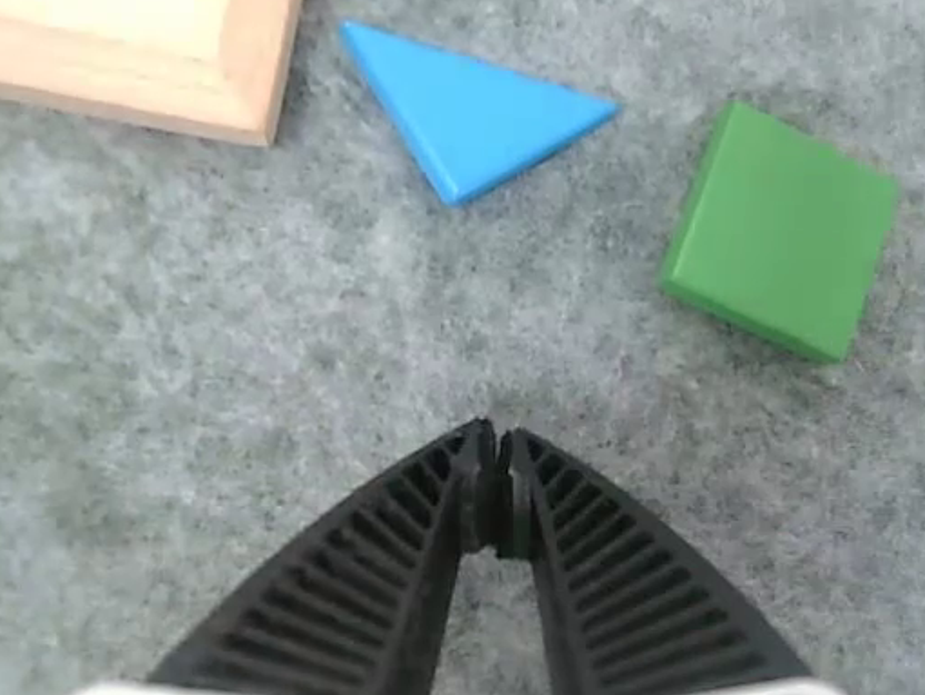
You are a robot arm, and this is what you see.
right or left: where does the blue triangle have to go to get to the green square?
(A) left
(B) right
B
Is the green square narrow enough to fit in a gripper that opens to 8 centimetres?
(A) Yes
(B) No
A
